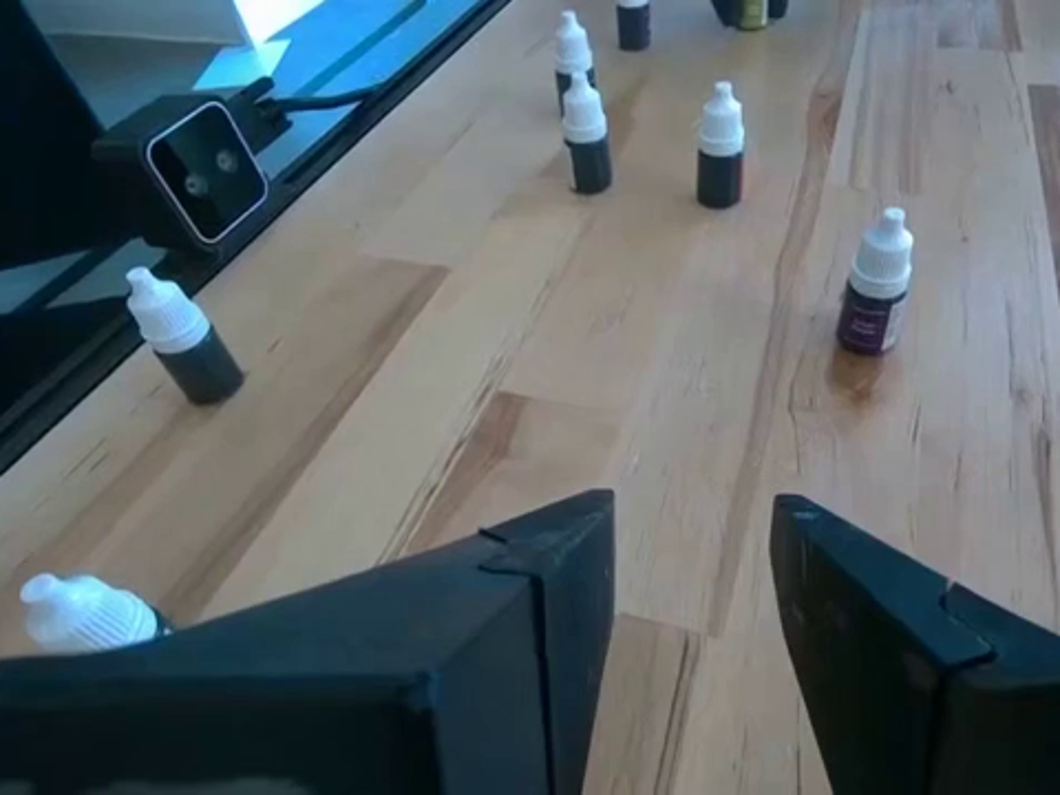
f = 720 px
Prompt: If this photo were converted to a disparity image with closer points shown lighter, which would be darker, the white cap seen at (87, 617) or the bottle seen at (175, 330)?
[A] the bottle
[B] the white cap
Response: A

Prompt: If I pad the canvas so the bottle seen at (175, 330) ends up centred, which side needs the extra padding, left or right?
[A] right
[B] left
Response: B

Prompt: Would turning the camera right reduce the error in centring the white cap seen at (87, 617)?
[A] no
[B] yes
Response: A

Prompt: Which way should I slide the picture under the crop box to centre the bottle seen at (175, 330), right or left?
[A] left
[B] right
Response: B

